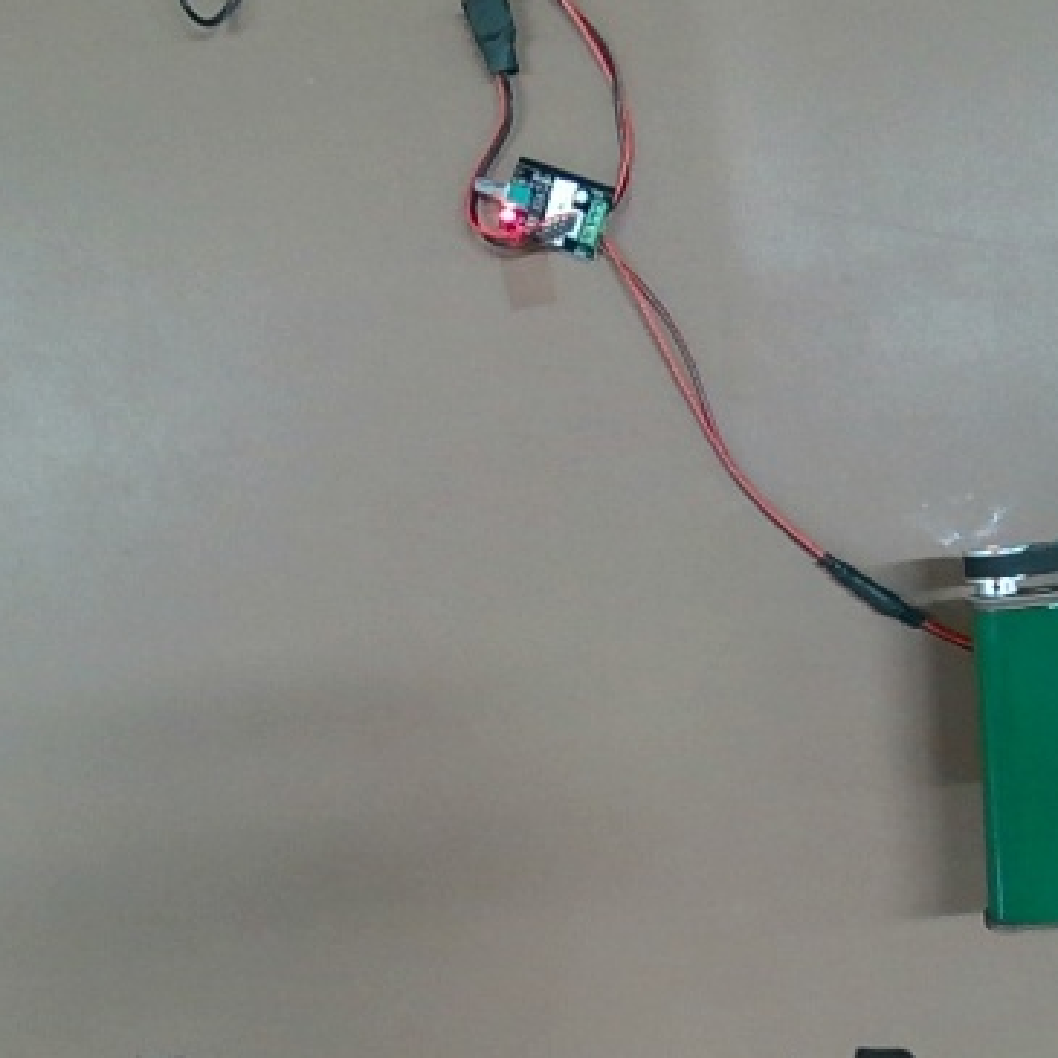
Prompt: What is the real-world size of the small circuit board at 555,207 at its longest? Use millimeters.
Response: 51 mm

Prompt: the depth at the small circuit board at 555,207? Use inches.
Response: 21.0 in

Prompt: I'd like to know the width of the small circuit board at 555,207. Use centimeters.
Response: 3.6 cm

